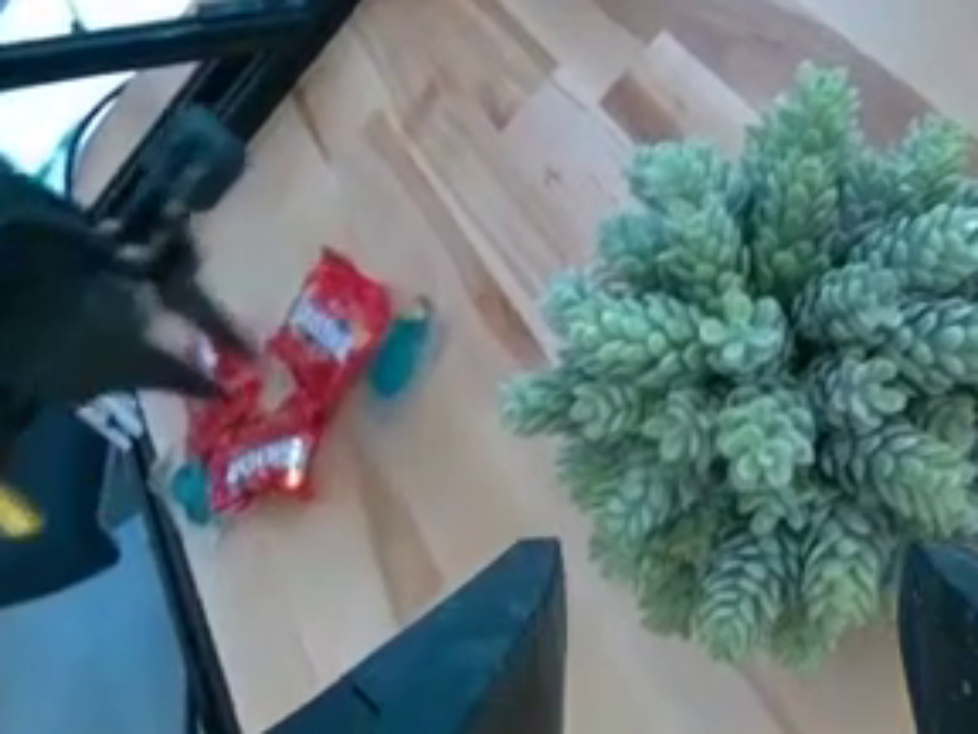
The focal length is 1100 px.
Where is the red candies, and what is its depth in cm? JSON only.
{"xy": [293, 378], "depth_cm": 55.1}
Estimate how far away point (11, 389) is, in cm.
42.6
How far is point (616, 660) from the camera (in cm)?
40.3
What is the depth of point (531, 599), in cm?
8.7
